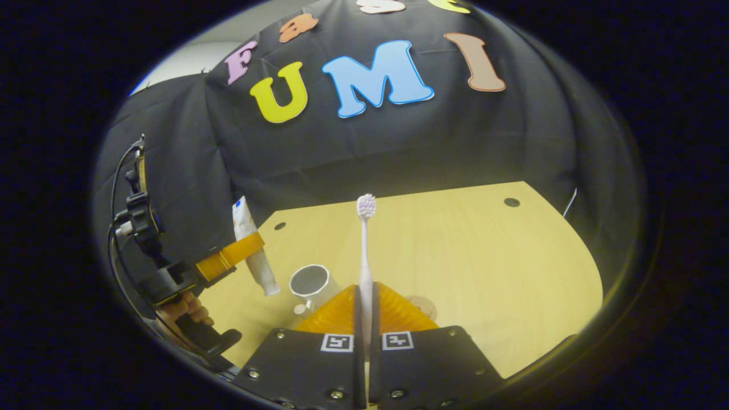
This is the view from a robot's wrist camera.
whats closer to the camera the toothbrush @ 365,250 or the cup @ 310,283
toothbrush
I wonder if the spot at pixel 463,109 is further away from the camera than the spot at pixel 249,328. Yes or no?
Yes
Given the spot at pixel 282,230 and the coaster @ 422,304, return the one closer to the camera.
coaster @ 422,304
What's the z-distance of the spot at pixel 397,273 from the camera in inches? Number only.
13.8
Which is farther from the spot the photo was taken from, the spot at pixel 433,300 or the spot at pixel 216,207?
spot at pixel 216,207
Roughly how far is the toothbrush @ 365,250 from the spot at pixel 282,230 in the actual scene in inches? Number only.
24.6
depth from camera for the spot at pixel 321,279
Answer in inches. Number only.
10.9
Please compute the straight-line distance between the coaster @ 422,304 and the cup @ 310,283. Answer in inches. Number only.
7.7
